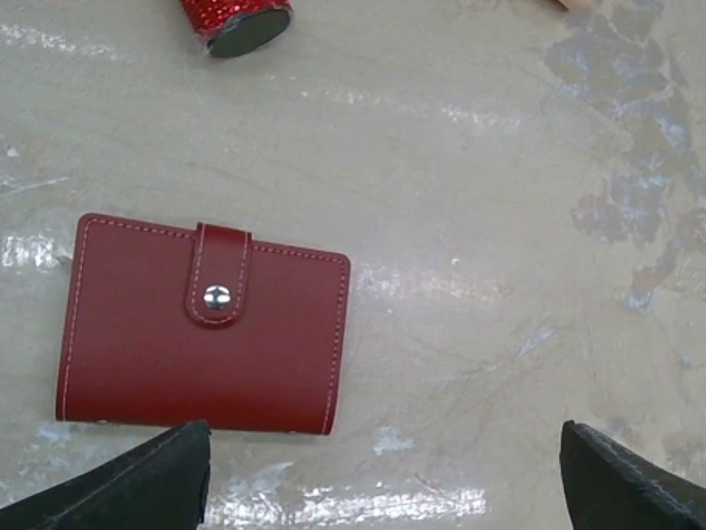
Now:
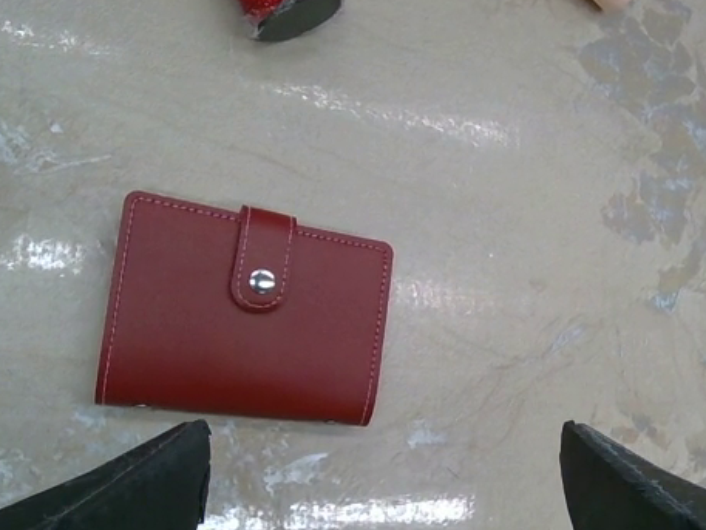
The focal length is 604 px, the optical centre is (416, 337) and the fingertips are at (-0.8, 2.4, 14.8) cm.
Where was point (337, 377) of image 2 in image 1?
[297, 389]
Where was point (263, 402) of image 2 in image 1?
[223, 414]
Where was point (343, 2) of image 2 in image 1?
[294, 16]
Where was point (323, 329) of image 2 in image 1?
[281, 342]
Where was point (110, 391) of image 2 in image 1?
[70, 409]
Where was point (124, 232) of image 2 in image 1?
[78, 254]
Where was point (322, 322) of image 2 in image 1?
[279, 335]
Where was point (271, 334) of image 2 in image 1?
[228, 348]
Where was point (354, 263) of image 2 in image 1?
[311, 276]
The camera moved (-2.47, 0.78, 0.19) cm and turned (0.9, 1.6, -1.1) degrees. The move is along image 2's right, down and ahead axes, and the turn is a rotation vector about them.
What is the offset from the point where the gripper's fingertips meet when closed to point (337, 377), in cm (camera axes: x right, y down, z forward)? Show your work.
Same point in image 1: (297, 389)
Lens distortion: small
Corrected for the turn = (297, 389) rotated by (-0.9, -1.6, 1.1) degrees = (278, 396)
Disparity in x = 278 - 337 = -59 px
Pixels from centre = 278 - 416 = -138 px
Depth = (focal length · move right - pixels from centre · move ahead) / disparity = (604 · (-2.47) - (-138) · 0.19) / (-59) = (-1491.88 - (-26.22)) / (-59) = -1465.66 / (-59) = 24.8 cm
Right of the camera = (x - centre x) · depth / focal length = (337 - 416) · 24.8 / 604 = -3.2 cm
Down from the camera = (y - centre y) · depth / focal length = (377 - 337) · 24.8 / 604 = 1.6 cm
Offset = (right, down, depth) - fingertips = (-3.2, 1.6, 24.8) - (-0.8, 2.4, 14.8) = (-2.4, -0.8, 10.0) cm
Between the fingers? no
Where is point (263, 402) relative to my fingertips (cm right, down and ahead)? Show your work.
Same point in image 1: (223, 414)
Lens distortion: small
Corrected for the turn = (223, 414) rotated by (-0.9, -1.6, 1.1) degrees = (202, 421)
Disparity in x = 202 - 263 = -61 px
Pixels from centre = 202 - 416 = -214 px
Depth = (focal length · move right - pixels from centre · move ahead) / disparity = (604 · (-2.47) - (-214) · 0.19) / (-61) = (-1491.88 - (-40.66)) / (-61) = -1451.22 / (-61) = 23.8 cm
Right of the camera = (x - centre x) · depth / focal length = (263 - 416) · 23.8 / 604 = -6.0 cm
Down from the camera = (y - centre y) · depth / focal length = (402 - 337) · 23.8 / 604 = 2.6 cm
Offset = (right, down, depth) - fingertips = (-6.0, 2.6, 23.8) - (-0.8, 2.4, 14.8) = (-5.2, 0.2, 9.0) cm
Between the fingers? no
